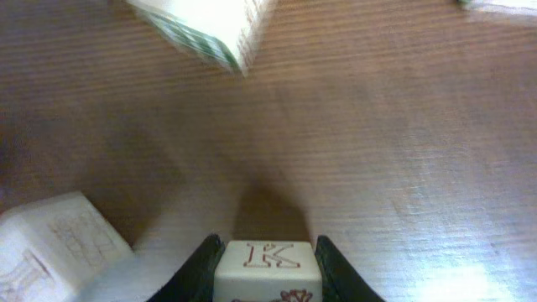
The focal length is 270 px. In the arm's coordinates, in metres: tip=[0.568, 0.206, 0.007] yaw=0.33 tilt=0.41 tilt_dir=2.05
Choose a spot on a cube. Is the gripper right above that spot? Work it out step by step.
Cube: pixel (267, 269)
Spot straight below the gripper: (265, 250)
Gap right in the image ≈ 0.002 m
Gap up in the image ≈ 0.002 m
Image right, in the arm's axes = (cos(yaw), sin(yaw)) = (cos(0.33), sin(0.33)) = (0.946, 0.324)
Image up, in the arm's axes = (-sin(yaw), cos(yaw)) = (-0.324, 0.946)
Move = gap right × image right + gap up × image up = 0.002 × (0.946, 0.324) + 0.002 × (-0.324, 0.946) = (0.001, 0.003) m
New position = tip + move = (0.568, 0.206) + (0.001, 0.003) = (0.569, 0.209) m
Distance to move = √(0.001² + 0.003²) = 0.003 m
Lined up (within 0.02 m)? 0.003 < 0.02, so yes
